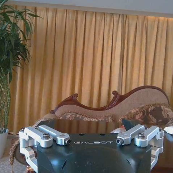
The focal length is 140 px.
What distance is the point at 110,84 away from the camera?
255.2cm

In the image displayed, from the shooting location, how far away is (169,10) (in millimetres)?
2306

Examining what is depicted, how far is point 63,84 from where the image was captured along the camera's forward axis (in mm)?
2555

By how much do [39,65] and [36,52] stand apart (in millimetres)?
242

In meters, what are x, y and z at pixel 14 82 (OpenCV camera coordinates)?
(-1.268, -0.067, 2.447)

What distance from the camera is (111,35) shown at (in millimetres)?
2539

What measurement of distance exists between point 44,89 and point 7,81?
0.72 metres

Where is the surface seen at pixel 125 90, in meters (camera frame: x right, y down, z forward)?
(0.704, 0.069, 2.615)

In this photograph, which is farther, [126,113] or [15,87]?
[15,87]

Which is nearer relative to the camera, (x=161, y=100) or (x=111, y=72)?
(x=161, y=100)

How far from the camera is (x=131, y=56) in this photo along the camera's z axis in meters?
2.63

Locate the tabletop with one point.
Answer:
(84, 126)

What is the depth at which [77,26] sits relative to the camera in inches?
100.15

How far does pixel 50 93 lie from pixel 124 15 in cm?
194.5

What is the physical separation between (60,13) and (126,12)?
1181 millimetres

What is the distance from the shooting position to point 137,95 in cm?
204.0

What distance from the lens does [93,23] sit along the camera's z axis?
2.56m

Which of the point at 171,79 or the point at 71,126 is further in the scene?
the point at 171,79
